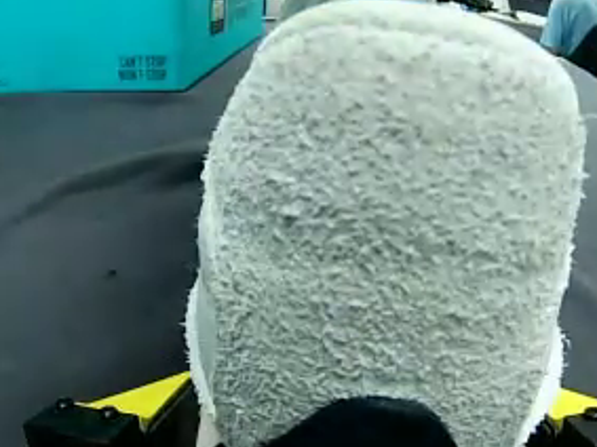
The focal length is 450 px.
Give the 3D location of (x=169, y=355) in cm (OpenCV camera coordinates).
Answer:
(-4.6, 4.6, 14.8)

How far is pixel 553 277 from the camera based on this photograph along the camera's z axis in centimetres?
5.5

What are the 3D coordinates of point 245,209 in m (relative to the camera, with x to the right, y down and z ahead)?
(-0.007, -0.002, 0.059)

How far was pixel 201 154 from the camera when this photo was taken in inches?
11.20

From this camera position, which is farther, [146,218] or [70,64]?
[70,64]

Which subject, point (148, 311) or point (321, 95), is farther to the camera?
point (148, 311)

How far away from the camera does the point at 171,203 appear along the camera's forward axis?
0.233 metres

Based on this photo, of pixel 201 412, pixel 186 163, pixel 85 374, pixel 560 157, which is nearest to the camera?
pixel 560 157

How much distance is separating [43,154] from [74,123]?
0.206ft

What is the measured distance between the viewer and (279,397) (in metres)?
0.063

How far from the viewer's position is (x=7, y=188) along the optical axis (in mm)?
239

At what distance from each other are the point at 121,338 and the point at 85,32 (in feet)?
1.146

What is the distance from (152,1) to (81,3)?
81 mm

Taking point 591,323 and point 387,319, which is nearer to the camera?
point 387,319

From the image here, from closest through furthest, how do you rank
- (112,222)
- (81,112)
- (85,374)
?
1. (85,374)
2. (112,222)
3. (81,112)

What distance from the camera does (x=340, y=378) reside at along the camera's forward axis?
6.1 centimetres

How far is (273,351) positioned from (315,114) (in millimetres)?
33

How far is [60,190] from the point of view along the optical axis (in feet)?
0.787

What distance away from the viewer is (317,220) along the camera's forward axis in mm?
57

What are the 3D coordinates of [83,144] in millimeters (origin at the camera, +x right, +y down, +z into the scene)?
(-159, -56, 296)

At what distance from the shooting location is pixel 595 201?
10.12 inches

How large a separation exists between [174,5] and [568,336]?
0.387 m

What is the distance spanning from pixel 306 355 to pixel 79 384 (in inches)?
4.38
